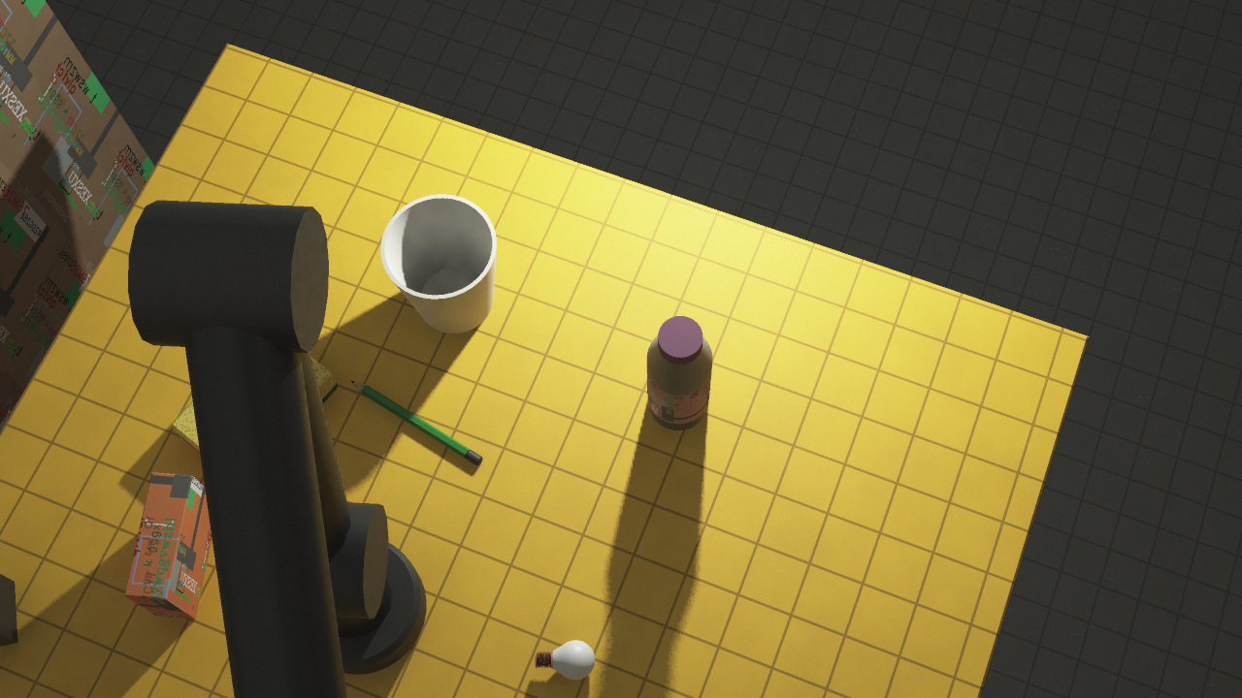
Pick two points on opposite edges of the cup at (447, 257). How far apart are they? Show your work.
Physical size ≈ 10.0 cm
Edges: (404, 205), (490, 309)
Apparent size = √((490 - 404)² + (309 - 205)²) = 135 px
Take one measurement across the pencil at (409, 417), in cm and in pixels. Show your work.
Physical size ≈ 11.8 cm
Edges: (351, 381), (480, 462)
Apparent size = √((480 - 351)² + (462 - 381)²) = 152 px
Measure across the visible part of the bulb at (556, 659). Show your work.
Physical size ≈ 4.1 cm
Edges: (535, 659), (594, 659)
Apparent size = 594 - 535 = 59 px
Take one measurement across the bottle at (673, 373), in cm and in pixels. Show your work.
Physical size ≈ 4.3 cm
Edges: (647, 373), (710, 373)
Apparent size = 710 - 647 = 63 px
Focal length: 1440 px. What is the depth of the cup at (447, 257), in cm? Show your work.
Depth = focal length × physical size / apparent size = 1440 × 10.0 / 135 = 106.7 cm
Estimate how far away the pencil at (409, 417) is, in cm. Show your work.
Depth = focal length × physical size / apparent size = 1440 × 11.8 / 152 = 111.8 cm
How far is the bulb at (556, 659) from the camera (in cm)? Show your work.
Depth = focal length × physical size / apparent size = 1440 × 4.1 / 59 = 100.1 cm
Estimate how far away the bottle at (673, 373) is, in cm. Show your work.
Depth = focal length × physical size / apparent size = 1440 × 4.3 / 63 = 98.3 cm
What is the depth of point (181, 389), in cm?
109.1
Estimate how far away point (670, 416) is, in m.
1.04
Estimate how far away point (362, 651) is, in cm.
97.9
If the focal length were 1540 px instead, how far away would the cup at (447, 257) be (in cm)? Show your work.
Depth = focal length × physical size / apparent size = 1540 × 10.0 / 135 = 114.1 cm
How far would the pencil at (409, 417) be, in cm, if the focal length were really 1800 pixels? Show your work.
Depth = focal length × physical size / apparent size = 1800 × 11.8 / 152 = 139.7 cm
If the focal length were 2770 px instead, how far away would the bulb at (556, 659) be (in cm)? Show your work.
Depth = focal length × physical size / apparent size = 2770 × 4.1 / 59 = 192.5 cm
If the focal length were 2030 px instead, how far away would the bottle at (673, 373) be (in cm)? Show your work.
Depth = focal length × physical size / apparent size = 2030 × 4.3 / 63 = 138.6 cm
